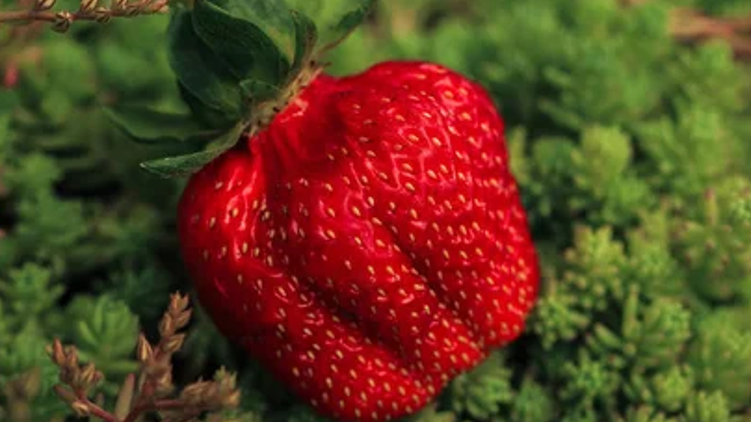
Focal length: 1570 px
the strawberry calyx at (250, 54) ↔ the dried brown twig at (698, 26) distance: 82 millimeters
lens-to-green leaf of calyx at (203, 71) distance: 176 millimeters
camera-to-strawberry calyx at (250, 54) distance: 172 millimeters
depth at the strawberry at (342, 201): 171 millimeters
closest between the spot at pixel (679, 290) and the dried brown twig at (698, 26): The spot at pixel (679, 290)
